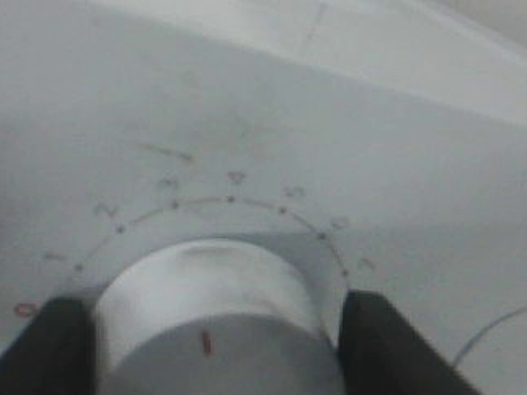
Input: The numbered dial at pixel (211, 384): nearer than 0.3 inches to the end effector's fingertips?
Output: no
